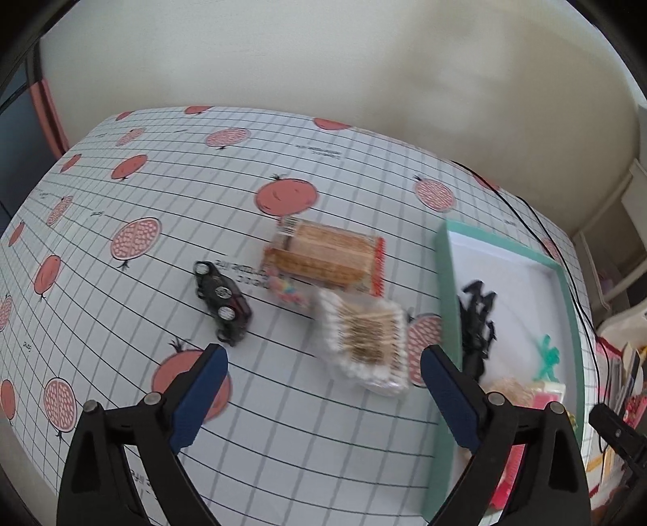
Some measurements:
how much further is the pomegranate-print tablecloth at (x=121, y=202) than the green-rimmed white tray at (x=445, y=308) from the cam
[A] 1.1 cm
[B] 3.9 cm
[C] 2.0 cm
[D] 0.6 cm
=> [B]
Guess how far the small candy at (x=285, y=289) is from the lens.
[A] 44.8 cm
[B] 12.2 cm
[C] 18.8 cm
[D] 29.1 cm
=> [C]
Tell me the distance from the camera to the black toy car at (x=223, y=302).
[A] 16.8 cm
[B] 11.4 cm
[C] 7.7 cm
[D] 5.2 cm
=> [A]
What is the distance between the green-rimmed white tray at (x=445, y=308) and the pomegranate-print tablecloth at (x=121, y=202), measured point to point?
[A] 40.8 cm
[B] 160.8 cm
[C] 20.5 cm
[D] 81.0 cm
=> [A]
Is it the biscuit pack at (x=324, y=259) or the cotton swab pack at (x=364, y=342) that's farther from the camera?
[A] the cotton swab pack
[B] the biscuit pack
=> [B]
At what distance from the camera does pixel (x=188, y=219) appear?
[A] 23.9 cm
[B] 36.1 cm
=> [A]
